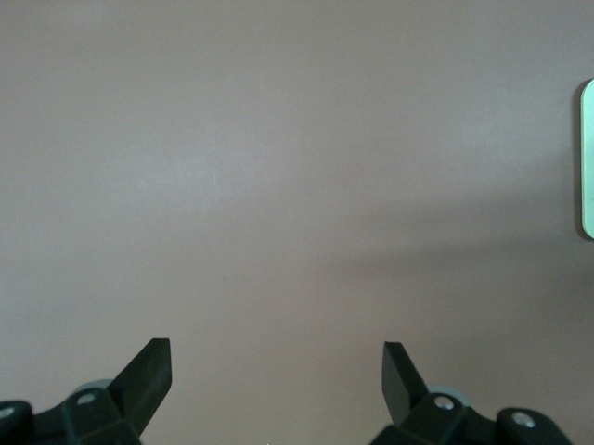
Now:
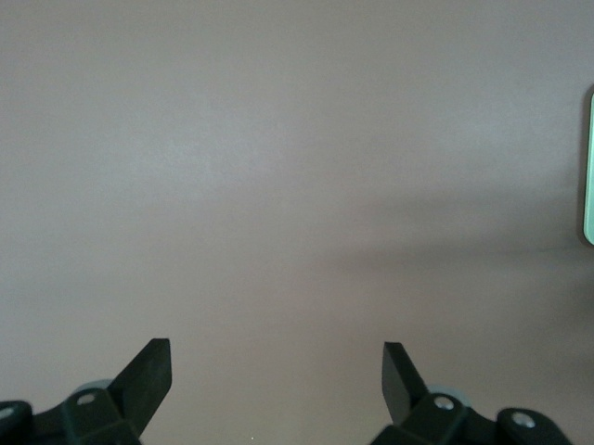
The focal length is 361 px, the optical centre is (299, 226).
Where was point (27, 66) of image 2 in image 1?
[43, 92]
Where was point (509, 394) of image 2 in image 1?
[520, 391]
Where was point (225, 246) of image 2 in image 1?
[233, 255]
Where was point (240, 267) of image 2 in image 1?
[249, 275]
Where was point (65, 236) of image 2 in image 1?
[80, 252]
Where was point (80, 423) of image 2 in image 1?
on the gripper
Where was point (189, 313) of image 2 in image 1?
[201, 322]
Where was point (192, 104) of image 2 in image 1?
[198, 120]
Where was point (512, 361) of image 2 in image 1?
[521, 357]
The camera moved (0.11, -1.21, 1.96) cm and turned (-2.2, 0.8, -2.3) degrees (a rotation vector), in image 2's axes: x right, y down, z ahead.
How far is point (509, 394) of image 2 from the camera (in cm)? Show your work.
In image 1: (520, 391)
Lens distortion: small
With the camera's turn undone = (520, 391) rotated by (2.2, -0.8, 2.3) degrees = (503, 382)
Parallax in y = 382 - 394 = -12 px
Pixels from centre = 382 - 226 = 156 px
Depth = (focal length * move down - pixels from centre * move ahead) / parallax = (361 * (-1.21) - 156 * 1.96) / (-12) = (-436.81 - 305.76) / (-12) = -742.57 / (-12) = 61.9 cm
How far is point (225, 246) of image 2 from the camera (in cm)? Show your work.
In image 1: (233, 255)
Lens distortion: small
With the camera's turn undone = (233, 255) rotated by (2.2, -0.8, 2.3) degrees = (227, 238)
Parallax in y = 238 - 246 = -8 px, too small to triangulate
Depth ≈ 60.5 cm
